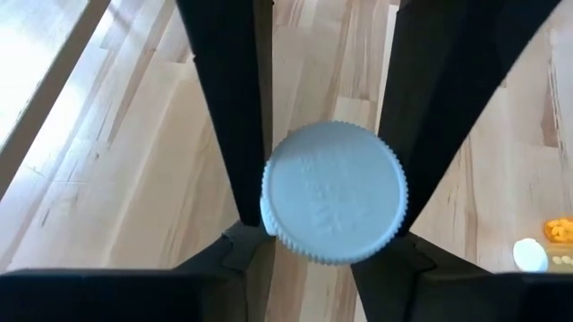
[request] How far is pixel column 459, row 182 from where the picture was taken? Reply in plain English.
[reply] The camera is separated from pixel column 459, row 182 by 275 mm.
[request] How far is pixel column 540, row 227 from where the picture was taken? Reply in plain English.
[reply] The camera is separated from pixel column 540, row 227 by 257 mm.
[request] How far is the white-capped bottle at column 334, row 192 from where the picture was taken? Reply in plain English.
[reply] The camera is separated from the white-capped bottle at column 334, row 192 by 61 mm.
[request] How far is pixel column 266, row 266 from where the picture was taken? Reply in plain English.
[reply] The camera is separated from pixel column 266, row 266 by 79 mm.
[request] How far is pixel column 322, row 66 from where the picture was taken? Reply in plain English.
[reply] The camera is separated from pixel column 322, row 66 by 328 mm.
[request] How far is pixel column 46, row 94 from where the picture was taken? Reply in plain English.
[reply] The camera is separated from pixel column 46, row 94 by 157 mm.
